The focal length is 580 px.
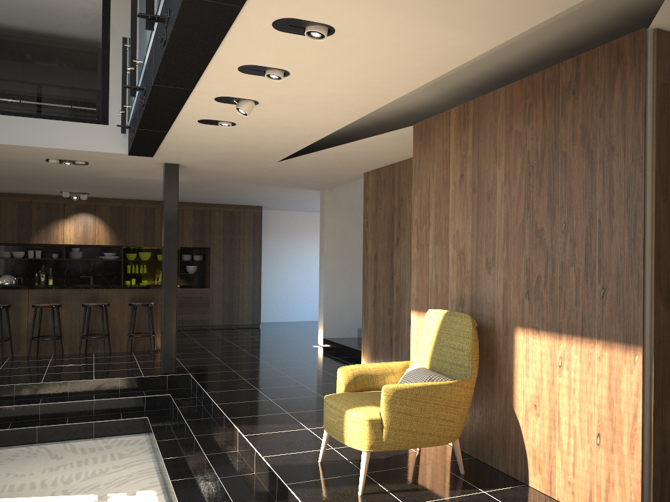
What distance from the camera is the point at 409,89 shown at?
4.16m

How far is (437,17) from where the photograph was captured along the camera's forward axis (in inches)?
116

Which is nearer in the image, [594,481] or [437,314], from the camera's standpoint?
[594,481]

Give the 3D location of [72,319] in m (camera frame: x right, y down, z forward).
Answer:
(-3.99, 0.93, 8.83)

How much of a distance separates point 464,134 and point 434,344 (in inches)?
64.1

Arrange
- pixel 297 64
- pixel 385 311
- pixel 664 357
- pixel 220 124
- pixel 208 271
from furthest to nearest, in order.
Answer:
pixel 208 271 > pixel 385 311 > pixel 220 124 > pixel 297 64 > pixel 664 357

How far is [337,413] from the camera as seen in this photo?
383 centimetres

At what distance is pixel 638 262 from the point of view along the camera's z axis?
304 centimetres

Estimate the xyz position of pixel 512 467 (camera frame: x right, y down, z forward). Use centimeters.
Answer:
(120, 141, 393)

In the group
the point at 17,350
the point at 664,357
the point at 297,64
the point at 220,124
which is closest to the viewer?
the point at 664,357

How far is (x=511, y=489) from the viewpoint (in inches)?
146

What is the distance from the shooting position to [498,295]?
4.09 meters

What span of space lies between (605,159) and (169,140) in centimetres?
435

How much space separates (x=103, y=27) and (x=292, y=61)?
4296 mm

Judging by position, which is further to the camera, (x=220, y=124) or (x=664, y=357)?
(x=220, y=124)

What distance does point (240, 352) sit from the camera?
9183 mm

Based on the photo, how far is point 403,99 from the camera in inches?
219

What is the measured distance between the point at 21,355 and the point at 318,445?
237 inches

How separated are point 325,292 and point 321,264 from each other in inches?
19.5

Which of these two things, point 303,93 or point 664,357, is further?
point 303,93

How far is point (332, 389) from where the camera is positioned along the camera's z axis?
6605 mm

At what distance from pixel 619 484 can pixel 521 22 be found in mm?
2510

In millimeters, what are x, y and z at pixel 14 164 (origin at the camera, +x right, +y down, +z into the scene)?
(-4257, -1255, 7695)
